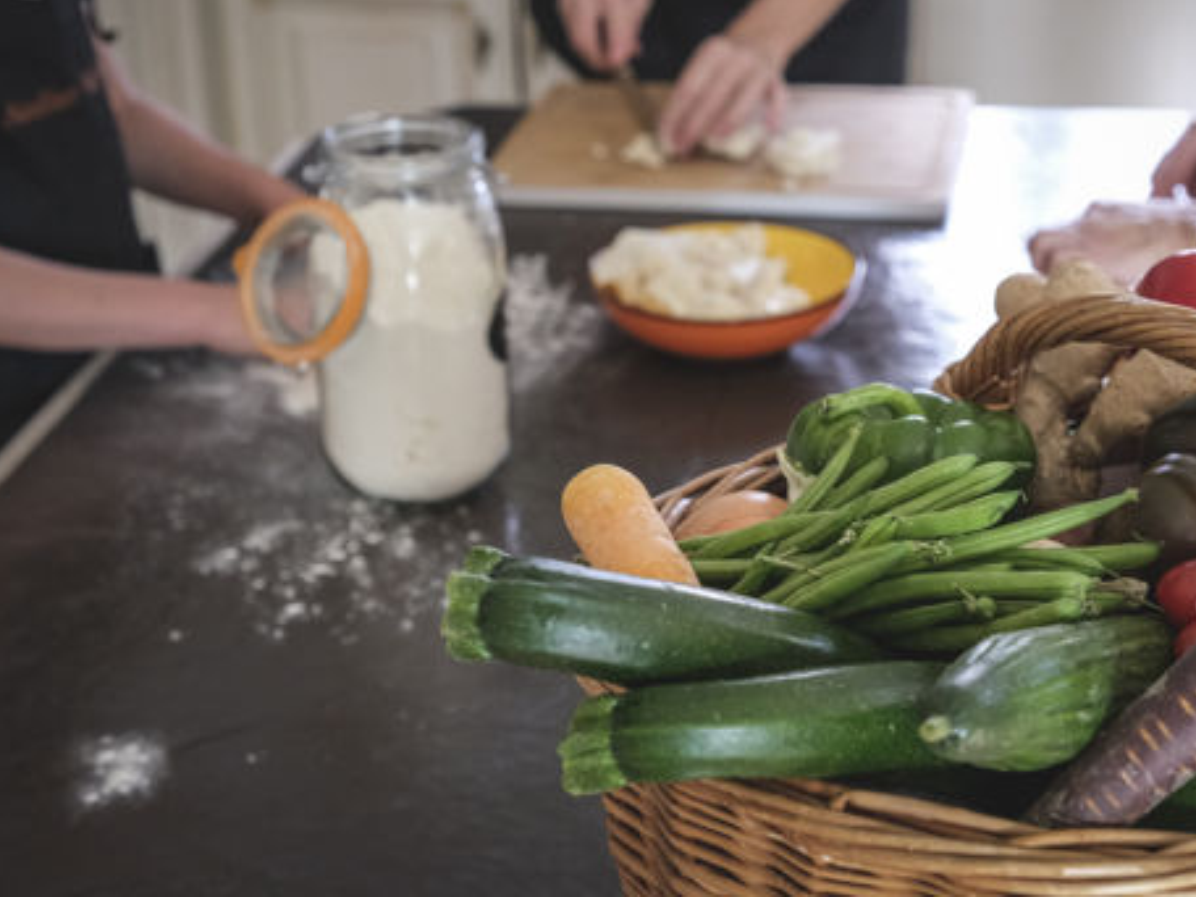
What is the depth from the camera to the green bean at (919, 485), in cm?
74.6
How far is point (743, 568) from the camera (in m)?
0.74
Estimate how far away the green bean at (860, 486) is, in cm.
78.1
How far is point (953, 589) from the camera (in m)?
0.68
